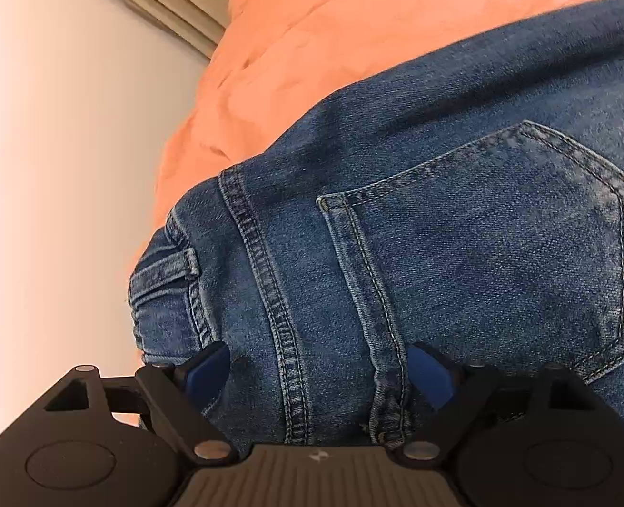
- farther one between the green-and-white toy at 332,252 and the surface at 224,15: No green-and-white toy in this image.
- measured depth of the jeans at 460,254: 151 mm.
